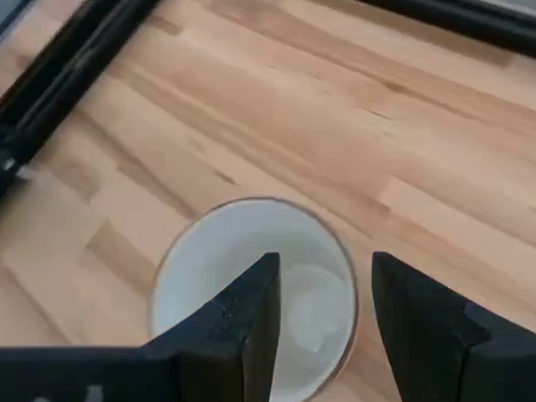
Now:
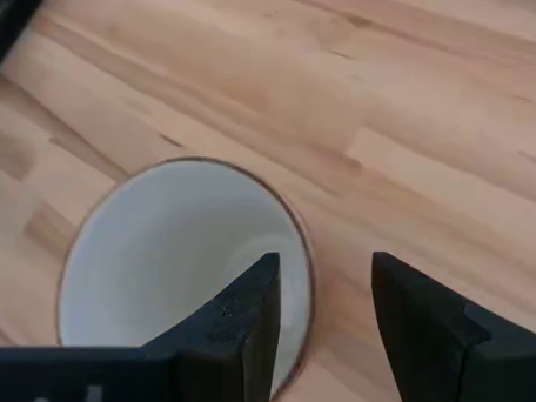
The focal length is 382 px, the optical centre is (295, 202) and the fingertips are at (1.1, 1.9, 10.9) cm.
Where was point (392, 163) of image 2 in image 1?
[417, 210]
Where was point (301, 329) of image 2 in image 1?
[339, 355]
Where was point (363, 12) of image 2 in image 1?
[398, 79]
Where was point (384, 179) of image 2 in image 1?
[410, 223]
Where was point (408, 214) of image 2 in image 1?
[430, 255]
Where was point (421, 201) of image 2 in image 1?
[442, 244]
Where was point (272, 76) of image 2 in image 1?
[317, 129]
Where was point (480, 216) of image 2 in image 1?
[494, 261]
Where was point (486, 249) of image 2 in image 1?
[498, 290]
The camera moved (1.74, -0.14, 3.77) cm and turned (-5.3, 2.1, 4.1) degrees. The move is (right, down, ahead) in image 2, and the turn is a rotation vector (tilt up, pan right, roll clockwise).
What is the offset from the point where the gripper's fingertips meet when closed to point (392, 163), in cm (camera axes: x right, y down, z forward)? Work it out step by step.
Same point in image 1: (417, 210)
Lens distortion: small, but the shift is too small to rely on once the turn is undone
Estimated depth ≈ 23.5 cm
Right of the camera = (x - centre x) * depth / focal length = (392 - 295) * 23.5 / 382 = 6.0 cm
Down from the camera = (y - centre y) * depth / focal length = (163 - 202) * 23.5 / 382 = -2.4 cm
From the fingertips = (right, down, depth) - fingertips = (6.0, -2.4, 23.5) - (1.1, 1.9, 10.9) = (4.9, -4.3, 12.6) cm
Would the fingertips close on that exact spot? no
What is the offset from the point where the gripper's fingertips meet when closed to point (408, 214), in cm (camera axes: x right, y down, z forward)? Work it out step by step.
Same point in image 1: (430, 255)
Lens distortion: small
Without the rotation = (430, 255) rotated by (5.3, -2.1, -4.1) degrees = (416, 210)
Shift in x = 416 - 408 = 8 px, too small to triangulate
Estimated depth ≈ 22.6 cm
Right of the camera = (x - centre x) * depth / focal length = (408 - 295) * 22.6 / 382 = 6.7 cm
Down from the camera = (y - centre y) * depth / focal length = (214 - 202) * 22.6 / 382 = 0.7 cm
From the fingertips = (right, down, depth) - fingertips = (6.7, 0.7, 22.6) - (1.1, 1.9, 10.9) = (5.6, -1.2, 11.7) cm
Would the fingertips close on that exact spot? no
